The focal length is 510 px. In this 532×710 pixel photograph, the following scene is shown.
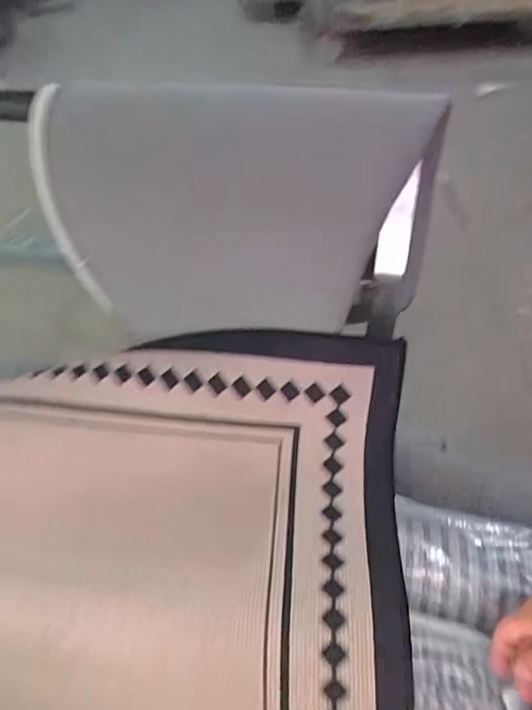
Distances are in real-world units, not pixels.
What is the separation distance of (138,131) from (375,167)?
14.85 inches

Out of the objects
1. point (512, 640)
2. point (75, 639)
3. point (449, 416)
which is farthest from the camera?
point (449, 416)

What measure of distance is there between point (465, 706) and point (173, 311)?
573 millimetres

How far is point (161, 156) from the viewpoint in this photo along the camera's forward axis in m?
0.849

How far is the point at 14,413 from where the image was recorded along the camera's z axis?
641 mm

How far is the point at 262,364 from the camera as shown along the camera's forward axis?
0.644 metres

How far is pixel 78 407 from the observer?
0.645 m

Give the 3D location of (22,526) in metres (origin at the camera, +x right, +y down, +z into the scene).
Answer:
(-0.290, 0.204, 0.603)

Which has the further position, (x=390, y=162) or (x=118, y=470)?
(x=390, y=162)

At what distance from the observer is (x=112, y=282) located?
0.715 m

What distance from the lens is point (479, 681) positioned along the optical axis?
0.506 m

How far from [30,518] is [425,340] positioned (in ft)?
5.782

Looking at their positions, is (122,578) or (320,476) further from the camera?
(320,476)

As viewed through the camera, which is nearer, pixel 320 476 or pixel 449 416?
pixel 320 476

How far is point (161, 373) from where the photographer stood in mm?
651

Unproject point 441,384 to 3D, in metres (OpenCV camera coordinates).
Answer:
(0.455, 0.076, 1.320)

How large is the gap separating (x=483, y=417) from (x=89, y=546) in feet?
3.372

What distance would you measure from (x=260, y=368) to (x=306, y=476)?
15.0cm

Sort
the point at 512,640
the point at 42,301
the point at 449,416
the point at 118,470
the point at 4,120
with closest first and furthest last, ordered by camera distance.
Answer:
the point at 512,640, the point at 118,470, the point at 4,120, the point at 42,301, the point at 449,416

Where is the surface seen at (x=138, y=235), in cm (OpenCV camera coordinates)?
(-16.0, -15.0, 63.6)

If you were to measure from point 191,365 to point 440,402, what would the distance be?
86.9 centimetres

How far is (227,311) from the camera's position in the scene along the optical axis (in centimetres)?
70.8

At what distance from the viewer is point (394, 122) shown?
0.643m
